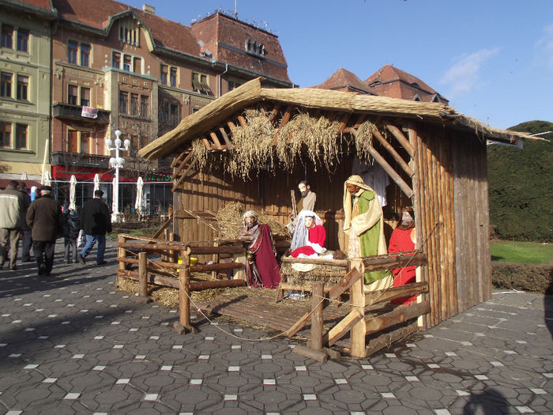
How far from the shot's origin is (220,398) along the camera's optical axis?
12.3 feet

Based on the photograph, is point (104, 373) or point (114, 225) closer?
point (104, 373)

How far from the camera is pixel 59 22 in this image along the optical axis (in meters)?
28.9

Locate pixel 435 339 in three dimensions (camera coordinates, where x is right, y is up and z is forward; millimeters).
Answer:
(1964, -1628, 5430)

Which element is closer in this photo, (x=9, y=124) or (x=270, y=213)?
(x=270, y=213)

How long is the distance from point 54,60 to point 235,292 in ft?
90.7

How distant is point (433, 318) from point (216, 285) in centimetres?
330

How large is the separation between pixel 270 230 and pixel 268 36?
121ft

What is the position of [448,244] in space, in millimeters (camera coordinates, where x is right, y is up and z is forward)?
(2517, -544, 6445)

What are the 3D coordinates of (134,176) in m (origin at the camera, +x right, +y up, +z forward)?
(-9.77, 2.12, 30.31)

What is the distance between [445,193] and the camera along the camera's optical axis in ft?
21.6

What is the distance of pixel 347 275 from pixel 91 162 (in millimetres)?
28812

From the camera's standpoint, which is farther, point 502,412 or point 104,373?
point 104,373

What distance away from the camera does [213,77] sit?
3800 cm

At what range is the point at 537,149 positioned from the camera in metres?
14.2

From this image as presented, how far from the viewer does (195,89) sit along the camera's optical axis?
36906 mm

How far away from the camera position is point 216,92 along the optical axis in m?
38.0

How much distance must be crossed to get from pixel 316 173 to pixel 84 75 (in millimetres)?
25749

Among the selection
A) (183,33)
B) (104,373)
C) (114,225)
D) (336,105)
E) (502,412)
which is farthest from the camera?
(183,33)

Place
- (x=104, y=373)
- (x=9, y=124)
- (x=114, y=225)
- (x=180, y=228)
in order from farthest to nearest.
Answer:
(x=9, y=124) → (x=114, y=225) → (x=180, y=228) → (x=104, y=373)

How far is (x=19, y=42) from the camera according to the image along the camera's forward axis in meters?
27.6

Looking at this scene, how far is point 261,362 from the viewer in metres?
4.64

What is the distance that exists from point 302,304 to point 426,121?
3.29m
